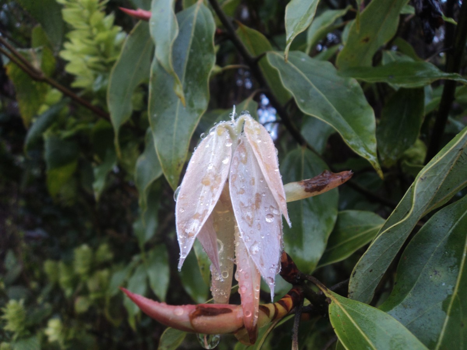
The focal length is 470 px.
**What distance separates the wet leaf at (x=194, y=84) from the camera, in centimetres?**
Roughly 19.3 centimetres.

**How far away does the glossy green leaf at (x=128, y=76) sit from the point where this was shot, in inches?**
8.8 inches, roughly.

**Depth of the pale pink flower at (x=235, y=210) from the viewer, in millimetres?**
Around 123 millimetres.

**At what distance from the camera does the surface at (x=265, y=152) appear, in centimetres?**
Depth: 13.1 centimetres.

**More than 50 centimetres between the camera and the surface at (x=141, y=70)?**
no

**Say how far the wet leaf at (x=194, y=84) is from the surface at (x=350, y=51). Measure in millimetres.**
70 millimetres or so.

